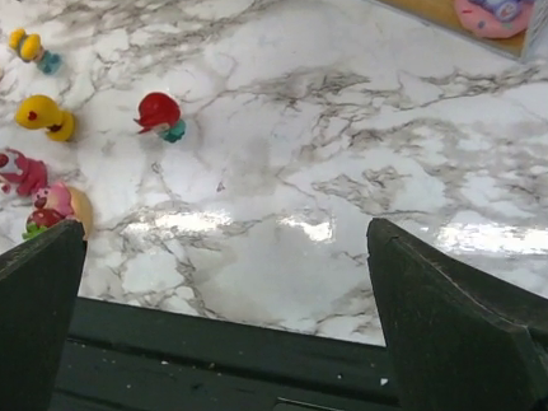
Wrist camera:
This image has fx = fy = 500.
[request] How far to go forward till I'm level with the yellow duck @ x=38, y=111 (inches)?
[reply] 10.2
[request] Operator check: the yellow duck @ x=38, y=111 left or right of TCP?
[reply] left
